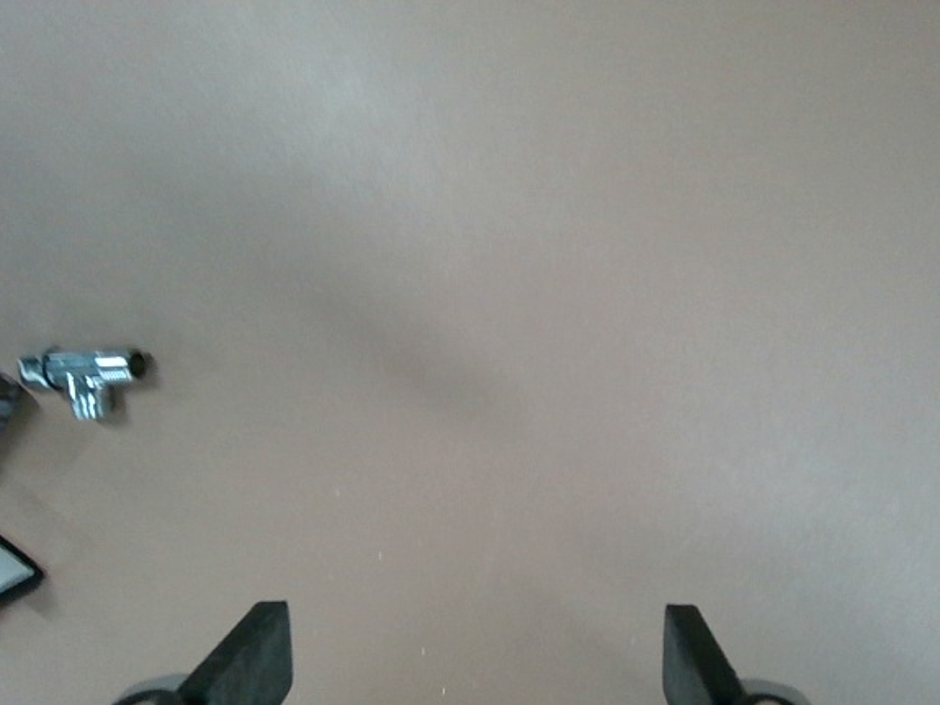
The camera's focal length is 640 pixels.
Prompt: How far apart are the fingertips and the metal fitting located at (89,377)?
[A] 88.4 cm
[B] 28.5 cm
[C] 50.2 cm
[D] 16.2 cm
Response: B

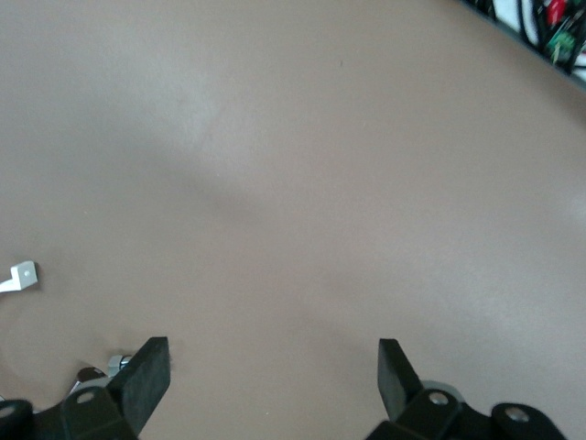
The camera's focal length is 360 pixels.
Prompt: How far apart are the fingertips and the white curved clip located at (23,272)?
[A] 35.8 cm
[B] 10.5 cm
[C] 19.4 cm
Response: A

